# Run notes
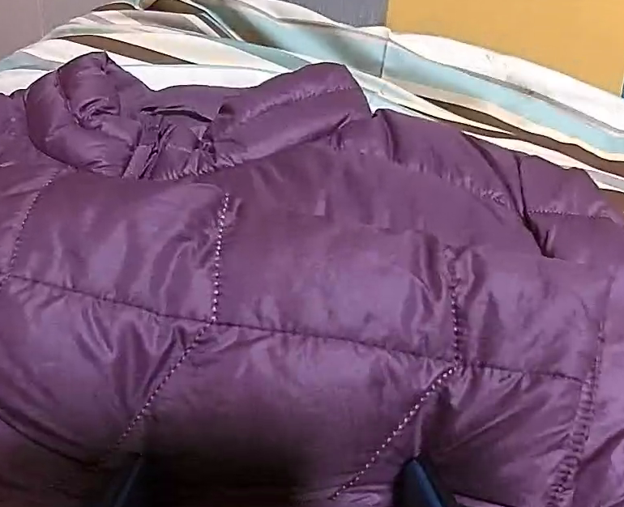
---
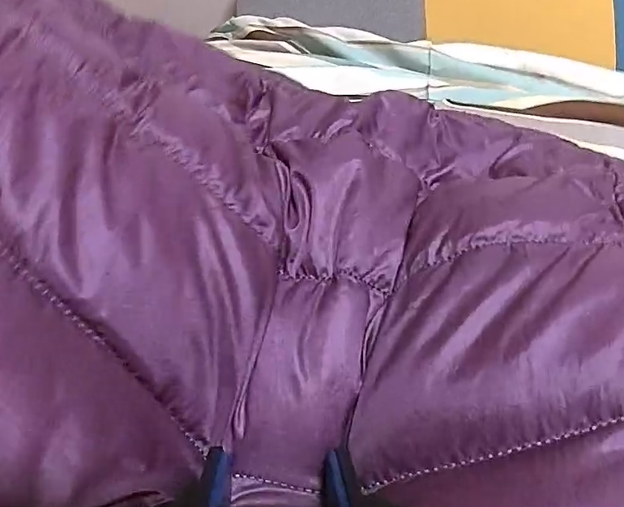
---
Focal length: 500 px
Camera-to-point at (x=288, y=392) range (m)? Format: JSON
{"answer_m": 0.131}
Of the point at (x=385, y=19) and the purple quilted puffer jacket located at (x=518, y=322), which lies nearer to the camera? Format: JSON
{"answer": "purple quilted puffer jacket located at (x=518, y=322)"}
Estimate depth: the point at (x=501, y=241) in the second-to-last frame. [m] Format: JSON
{"answer_m": 0.164}
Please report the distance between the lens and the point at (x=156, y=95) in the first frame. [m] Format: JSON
{"answer_m": 0.255}
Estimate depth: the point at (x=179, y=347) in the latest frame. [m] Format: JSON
{"answer_m": 0.127}
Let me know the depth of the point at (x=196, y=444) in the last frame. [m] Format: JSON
{"answer_m": 0.123}
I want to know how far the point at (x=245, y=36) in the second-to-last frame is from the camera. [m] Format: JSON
{"answer_m": 0.651}
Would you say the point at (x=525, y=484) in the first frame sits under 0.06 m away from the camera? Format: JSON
{"answer": false}
